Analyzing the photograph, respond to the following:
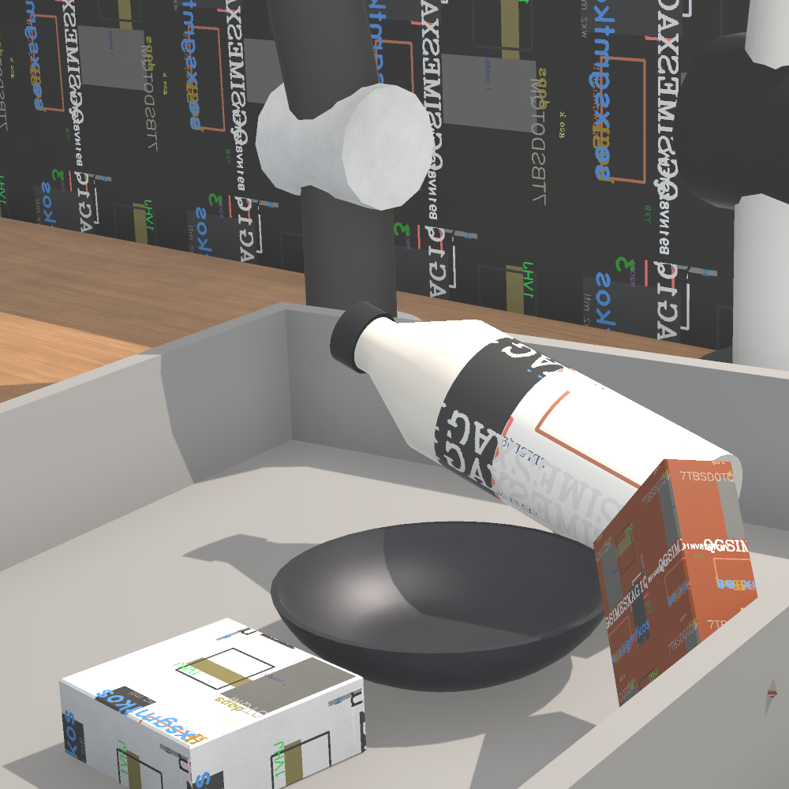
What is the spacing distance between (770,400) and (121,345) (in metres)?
0.512

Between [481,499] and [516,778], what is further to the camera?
[481,499]

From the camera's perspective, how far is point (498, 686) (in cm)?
76.6

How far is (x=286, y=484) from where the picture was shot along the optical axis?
39.43 inches

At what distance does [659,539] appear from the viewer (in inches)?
26.67

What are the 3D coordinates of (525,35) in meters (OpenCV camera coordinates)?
(0.083, -0.227, 1.264)

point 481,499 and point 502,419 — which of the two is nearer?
point 502,419

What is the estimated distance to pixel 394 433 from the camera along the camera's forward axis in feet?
3.379

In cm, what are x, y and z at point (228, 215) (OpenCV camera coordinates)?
(-12.4, -13.4, 149.8)

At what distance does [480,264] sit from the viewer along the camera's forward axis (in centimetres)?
133.6

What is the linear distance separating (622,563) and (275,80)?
794 mm

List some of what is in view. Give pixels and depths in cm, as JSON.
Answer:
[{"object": "bottle", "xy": [514, 418], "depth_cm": 82.4}]

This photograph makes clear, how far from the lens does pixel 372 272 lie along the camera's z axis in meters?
1.136

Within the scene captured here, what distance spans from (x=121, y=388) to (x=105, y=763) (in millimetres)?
282

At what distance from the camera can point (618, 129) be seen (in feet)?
4.042

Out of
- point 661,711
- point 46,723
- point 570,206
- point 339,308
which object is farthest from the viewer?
point 570,206

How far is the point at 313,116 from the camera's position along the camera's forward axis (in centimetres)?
110.7

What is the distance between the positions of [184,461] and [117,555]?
0.094m
